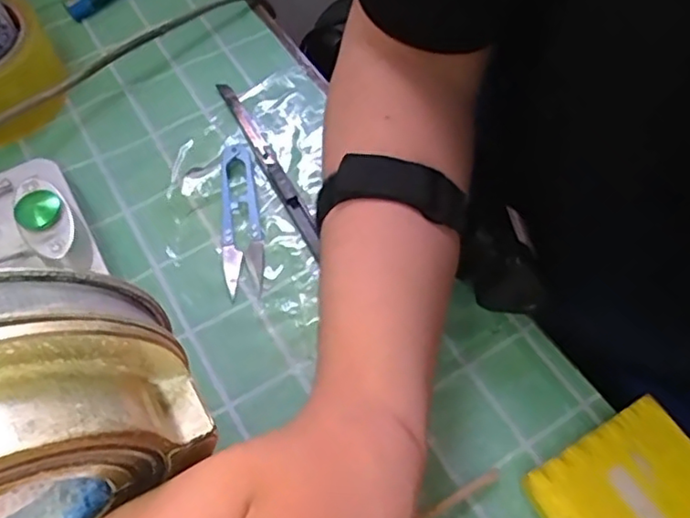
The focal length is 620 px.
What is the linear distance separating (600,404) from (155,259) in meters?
0.258

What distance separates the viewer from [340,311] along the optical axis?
0.246m

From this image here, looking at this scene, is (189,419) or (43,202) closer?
(189,419)

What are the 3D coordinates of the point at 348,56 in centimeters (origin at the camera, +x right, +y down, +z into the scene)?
(0.2, -11.1, 33.9)

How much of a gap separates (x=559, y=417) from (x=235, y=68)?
1.018ft

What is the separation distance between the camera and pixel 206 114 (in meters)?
0.423

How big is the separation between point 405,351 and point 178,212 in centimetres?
21.2

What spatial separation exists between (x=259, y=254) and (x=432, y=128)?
0.125 metres

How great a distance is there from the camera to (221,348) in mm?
338

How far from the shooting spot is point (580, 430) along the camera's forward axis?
1.017ft

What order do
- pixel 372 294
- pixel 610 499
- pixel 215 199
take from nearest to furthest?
pixel 372 294 < pixel 610 499 < pixel 215 199

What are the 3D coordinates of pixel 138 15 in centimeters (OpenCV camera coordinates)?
(-15.6, -18.4, 46.8)

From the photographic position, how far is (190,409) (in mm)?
181

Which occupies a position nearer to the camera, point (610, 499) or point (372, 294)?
point (372, 294)

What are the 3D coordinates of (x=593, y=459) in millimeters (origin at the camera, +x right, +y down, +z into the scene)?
(117, 94, 292)

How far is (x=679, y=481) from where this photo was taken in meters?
0.284

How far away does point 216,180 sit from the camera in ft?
1.288

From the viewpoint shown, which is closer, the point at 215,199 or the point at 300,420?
the point at 300,420

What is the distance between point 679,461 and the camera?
0.289 m

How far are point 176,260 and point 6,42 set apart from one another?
183 mm

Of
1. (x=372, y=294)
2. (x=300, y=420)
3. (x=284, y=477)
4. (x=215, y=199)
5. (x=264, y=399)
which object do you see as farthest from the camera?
(x=215, y=199)

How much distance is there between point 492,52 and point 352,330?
18.5 centimetres

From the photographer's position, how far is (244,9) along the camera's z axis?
475 millimetres
